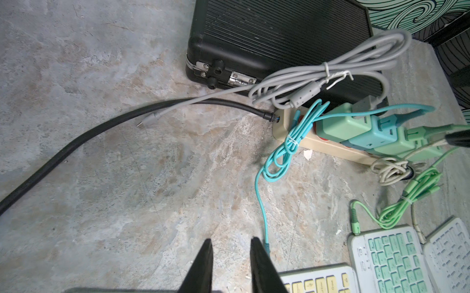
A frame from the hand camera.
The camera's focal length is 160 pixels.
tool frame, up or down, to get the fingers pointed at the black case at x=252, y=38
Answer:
up
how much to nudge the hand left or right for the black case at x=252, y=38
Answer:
right by 2.4 centimeters
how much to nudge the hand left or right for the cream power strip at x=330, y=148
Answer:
right by 14.7 centimeters
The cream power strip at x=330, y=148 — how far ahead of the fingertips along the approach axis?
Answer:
15.8 centimeters
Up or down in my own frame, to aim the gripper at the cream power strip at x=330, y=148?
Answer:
down
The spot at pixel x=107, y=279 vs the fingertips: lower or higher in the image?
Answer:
lower
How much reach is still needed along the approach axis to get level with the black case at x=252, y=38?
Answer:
16.6 centimeters
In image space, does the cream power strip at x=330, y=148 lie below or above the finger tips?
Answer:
above
